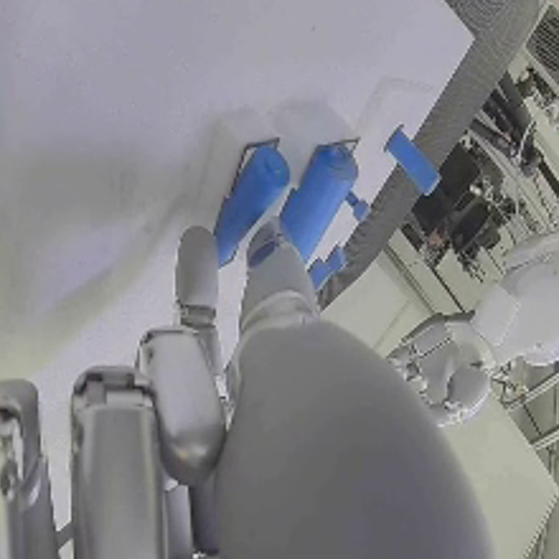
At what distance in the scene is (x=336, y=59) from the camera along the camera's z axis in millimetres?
139

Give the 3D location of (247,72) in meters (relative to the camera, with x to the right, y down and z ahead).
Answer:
(-0.009, -0.055, 0.107)

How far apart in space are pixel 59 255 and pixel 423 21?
0.677 ft

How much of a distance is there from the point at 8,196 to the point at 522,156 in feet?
2.78

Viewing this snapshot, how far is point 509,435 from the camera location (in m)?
1.08

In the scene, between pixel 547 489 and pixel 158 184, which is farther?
pixel 547 489

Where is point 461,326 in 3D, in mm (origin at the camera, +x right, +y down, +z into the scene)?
(201, 36, 350)

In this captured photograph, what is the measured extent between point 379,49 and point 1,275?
0.582 ft

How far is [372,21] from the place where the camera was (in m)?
0.14

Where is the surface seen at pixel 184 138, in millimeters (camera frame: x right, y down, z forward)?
(-29, -36, 104)

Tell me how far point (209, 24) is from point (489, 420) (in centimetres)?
135.5

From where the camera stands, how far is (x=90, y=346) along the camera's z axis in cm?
12.9

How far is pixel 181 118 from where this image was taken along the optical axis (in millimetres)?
98

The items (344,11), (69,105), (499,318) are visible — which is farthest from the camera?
(499,318)

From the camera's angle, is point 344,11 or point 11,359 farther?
point 344,11

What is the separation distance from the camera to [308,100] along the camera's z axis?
5.64 inches

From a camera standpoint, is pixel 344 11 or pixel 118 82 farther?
pixel 344 11

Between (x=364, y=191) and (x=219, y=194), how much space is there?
7.91 inches

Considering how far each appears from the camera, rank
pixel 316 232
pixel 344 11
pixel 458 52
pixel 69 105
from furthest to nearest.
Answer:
pixel 458 52
pixel 316 232
pixel 344 11
pixel 69 105

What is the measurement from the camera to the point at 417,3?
0.16m

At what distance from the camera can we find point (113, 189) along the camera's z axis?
93 mm

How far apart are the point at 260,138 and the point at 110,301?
74 mm

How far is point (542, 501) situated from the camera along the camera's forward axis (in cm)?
101.2
